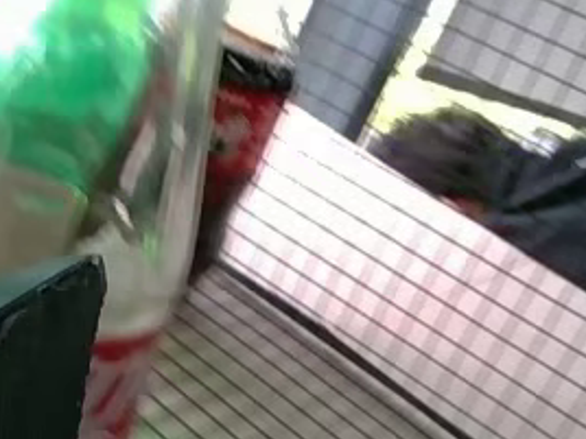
### Check whether the distance from the camera to pixel (449, 322) is below 25 inches.
Yes.

### What's the distance between pixel (449, 322) and pixel (3, 77) (inches)?
15.1 inches.

### Camera distance of pixel (353, 374) (inches)?
15.6 inches.

### Pixel (427, 245) and pixel (3, 77): which one is nearer to the camera?
Pixel (3, 77).

### Can you tell me whether pixel (453, 315) or pixel (451, 234) is closer to the camera?
Pixel (453, 315).

### Does the gap between the lens and pixel (1, 383) exceed 5 inches?
No.

